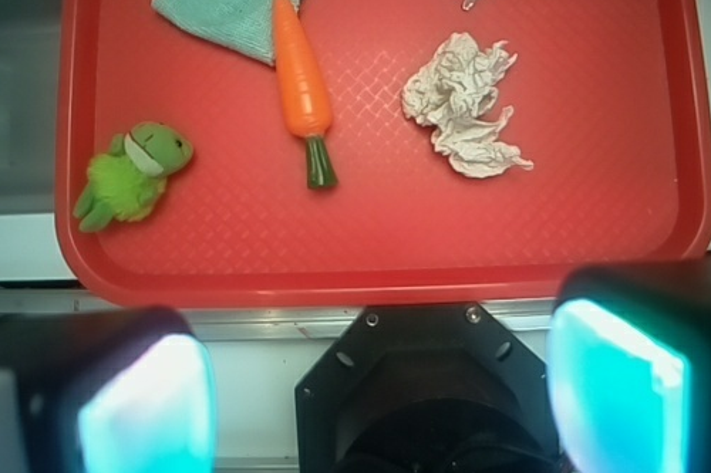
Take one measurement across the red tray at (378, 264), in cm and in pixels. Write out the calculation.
Real size ≈ 40.0 cm
Opposite edges: (60, 79), (701, 64)
Size in the image = √((701 − 60)² + (79 − 64)²) = 641 px
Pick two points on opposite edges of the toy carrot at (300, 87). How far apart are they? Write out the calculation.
Real size ≈ 2.6 cm
Opposite edges: (280, 91), (325, 84)
Size in the image = √((325 − 280)² + (91 − 84)²) = 46 px
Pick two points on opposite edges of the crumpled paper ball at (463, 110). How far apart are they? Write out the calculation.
Real size ≈ 8.5 cm
Opposite edges: (452, 35), (473, 178)
Size in the image = √((473 − 452)² + (178 − 35)²) = 145 px
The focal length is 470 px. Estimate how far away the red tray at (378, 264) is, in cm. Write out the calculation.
Depth = focal length × real size / size in the image = 470 × 40.0 / 641 = 29.3 cm
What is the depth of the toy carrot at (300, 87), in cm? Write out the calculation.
Depth = focal length × real size / size in the image = 470 × 2.6 / 46 = 26.6 cm
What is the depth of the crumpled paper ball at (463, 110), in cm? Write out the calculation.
Depth = focal length × real size / size in the image = 470 × 8.5 / 145 = 27.6 cm
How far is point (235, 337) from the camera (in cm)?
28.1
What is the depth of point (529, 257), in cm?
28.7
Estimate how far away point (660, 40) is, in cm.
30.1
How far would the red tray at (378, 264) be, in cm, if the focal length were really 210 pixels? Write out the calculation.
Depth = focal length × real size / size in the image = 210 × 40.0 / 641 = 13.1 cm
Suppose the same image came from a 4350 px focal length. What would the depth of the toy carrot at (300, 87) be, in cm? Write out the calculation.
Depth = focal length × real size / size in the image = 4350 × 2.6 / 46 = 245.9 cm
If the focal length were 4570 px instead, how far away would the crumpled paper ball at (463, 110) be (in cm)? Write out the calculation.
Depth = focal length × real size / size in the image = 4570 × 8.5 / 145 = 267.9 cm
